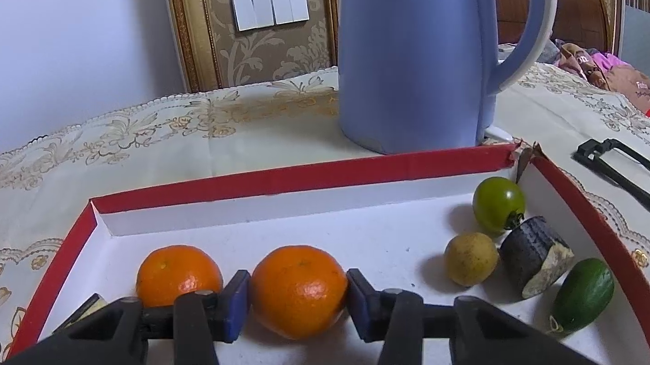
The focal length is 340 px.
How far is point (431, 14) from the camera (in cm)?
20.9
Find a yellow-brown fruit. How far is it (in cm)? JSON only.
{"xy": [470, 259], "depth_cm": 15.0}
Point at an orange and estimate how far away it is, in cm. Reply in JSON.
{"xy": [299, 292], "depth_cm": 12.3}
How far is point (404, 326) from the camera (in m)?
0.079
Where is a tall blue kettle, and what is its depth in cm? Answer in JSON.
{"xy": [418, 31], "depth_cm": 21.8}
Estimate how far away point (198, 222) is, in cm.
22.1
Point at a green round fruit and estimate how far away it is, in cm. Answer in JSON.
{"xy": [499, 203], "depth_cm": 17.2}
